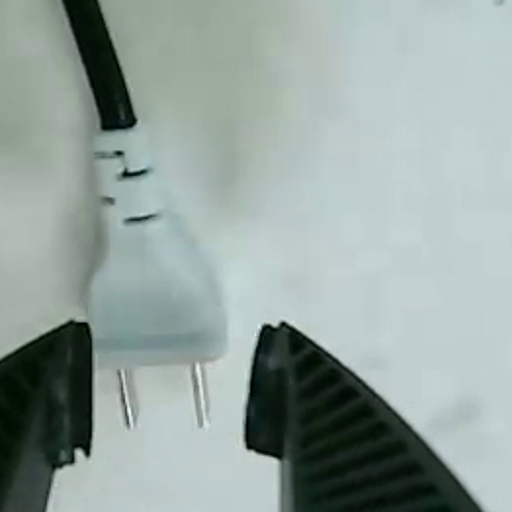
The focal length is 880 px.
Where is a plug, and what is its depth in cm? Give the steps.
Pixel: (155, 298)
Endpoints: (94, 276), (215, 276)
Apparent size = 215 - 94 = 121 px
Physical size ≈ 1.9 cm
Distance = focal length × physical size / apparent size = 880 × 1.9 / 121 = 13.8 cm
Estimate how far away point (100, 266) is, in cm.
13.8
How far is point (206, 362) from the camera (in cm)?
14.9
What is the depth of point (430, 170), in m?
0.13
